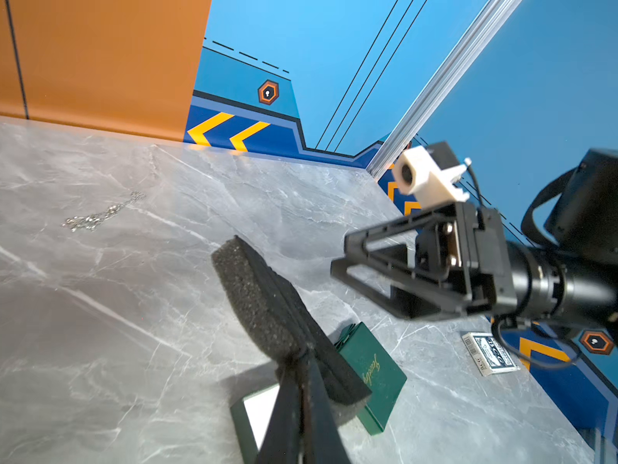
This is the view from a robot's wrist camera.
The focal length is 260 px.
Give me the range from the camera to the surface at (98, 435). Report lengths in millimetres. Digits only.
191
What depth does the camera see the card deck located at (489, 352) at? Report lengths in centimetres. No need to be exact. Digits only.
48
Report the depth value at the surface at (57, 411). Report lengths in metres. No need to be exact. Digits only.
0.19
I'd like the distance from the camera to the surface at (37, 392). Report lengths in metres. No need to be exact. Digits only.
0.19
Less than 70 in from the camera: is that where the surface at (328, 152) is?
yes
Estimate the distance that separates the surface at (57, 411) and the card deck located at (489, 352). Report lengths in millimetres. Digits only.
592
